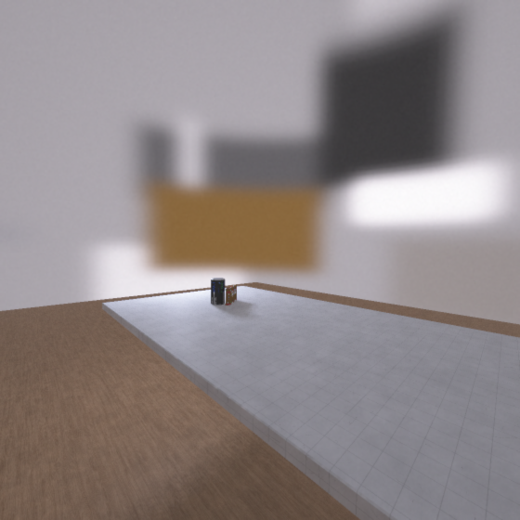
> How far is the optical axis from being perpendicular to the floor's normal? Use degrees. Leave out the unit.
3
